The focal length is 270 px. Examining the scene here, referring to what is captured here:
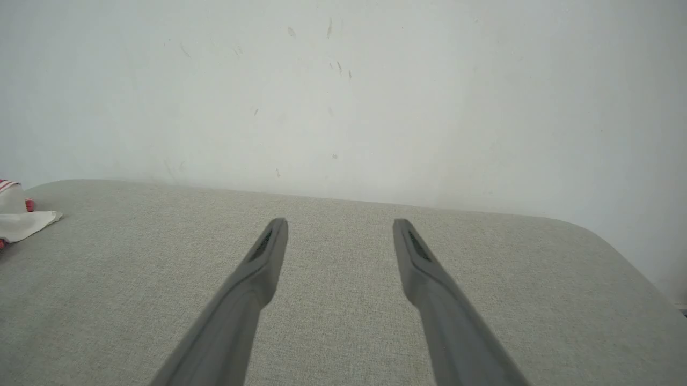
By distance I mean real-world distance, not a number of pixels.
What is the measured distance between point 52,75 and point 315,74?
0.56 meters

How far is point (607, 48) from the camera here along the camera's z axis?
0.36 m

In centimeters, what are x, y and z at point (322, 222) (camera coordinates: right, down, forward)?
(-2.9, 4.5, 39.2)

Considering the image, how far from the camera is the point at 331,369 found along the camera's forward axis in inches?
8.46

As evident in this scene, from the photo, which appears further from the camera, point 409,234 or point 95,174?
point 95,174

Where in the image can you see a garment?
(21, 216)

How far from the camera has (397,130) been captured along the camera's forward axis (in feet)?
1.58

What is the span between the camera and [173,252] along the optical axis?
1.052 ft

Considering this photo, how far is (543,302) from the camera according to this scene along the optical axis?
0.27 metres

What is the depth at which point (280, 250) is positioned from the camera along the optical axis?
0.10 m

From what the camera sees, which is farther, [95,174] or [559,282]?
[95,174]

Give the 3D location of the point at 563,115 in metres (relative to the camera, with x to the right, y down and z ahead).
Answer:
(0.363, -0.127, 0.421)

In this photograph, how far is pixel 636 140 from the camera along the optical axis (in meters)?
0.42

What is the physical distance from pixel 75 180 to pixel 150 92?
9.28 inches

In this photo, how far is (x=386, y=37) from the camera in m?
0.40

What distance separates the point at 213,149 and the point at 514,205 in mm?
627

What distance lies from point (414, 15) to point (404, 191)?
0.31 m

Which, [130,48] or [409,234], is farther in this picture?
[130,48]
